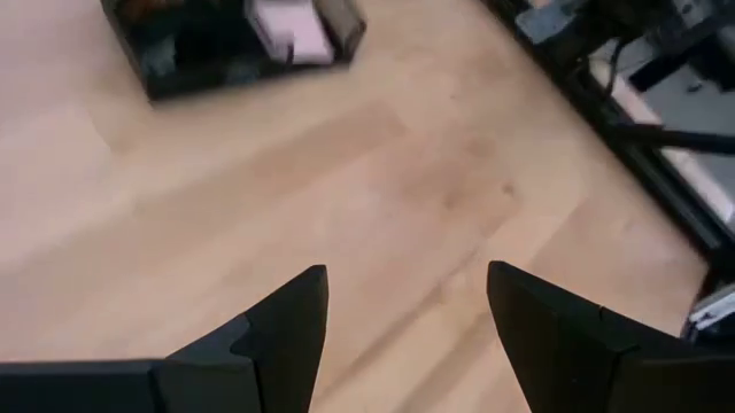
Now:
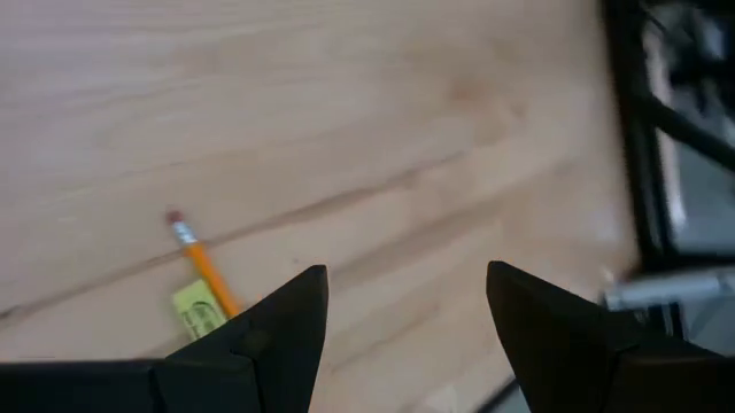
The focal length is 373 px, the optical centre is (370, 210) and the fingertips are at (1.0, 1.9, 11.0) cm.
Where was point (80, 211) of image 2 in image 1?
out of view
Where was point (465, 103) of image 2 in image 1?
[460, 206]
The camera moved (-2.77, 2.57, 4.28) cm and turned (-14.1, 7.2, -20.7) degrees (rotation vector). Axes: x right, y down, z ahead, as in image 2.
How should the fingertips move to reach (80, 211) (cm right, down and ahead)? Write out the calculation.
In image 1: out of view, so can't triangulate
Depth: about 18.6 cm
Right of the camera: about -14.7 cm
Down from the camera: about 0.0 cm
From the fingertips = (right, down, depth) - fingertips = (-14.7, 0.0, 18.6) - (1.0, 1.9, 11.0) = (-15.7, -1.9, 7.6) cm
Between the fingers? no
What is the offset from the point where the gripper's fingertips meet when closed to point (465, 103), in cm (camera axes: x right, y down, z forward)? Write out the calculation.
In image 1: (460, 206)
Lens distortion: small
Without the rotation = (460, 206) rotated by (14.1, -7.2, 20.7) degrees = (426, 139)
Disparity in x = 426 - 465 = -39 px
Pixels from centre = 426 - 370 = 56 px
Depth = (focal length * move right - pixels from centre * move ahead) / disparity = (373 * (-2.77) - 56 * 4.28) / (-39) = (-1033.21 - 239.68) / (-39) = -1272.89 / (-39) = 32.6 cm
Right of the camera = (x - centre x) * depth / focal length = (465 - 370) * 32.6 / 373 = 8.3 cm
Down from the camera = (y - centre y) * depth / focal length = (103 - 210) * 32.6 / 373 = -9.4 cm
From the fingertips = (right, down, depth) - fingertips = (8.3, -9.4, 32.6) - (1.0, 1.9, 11.0) = (7.3, -11.3, 21.6) cm
Between the fingers? no
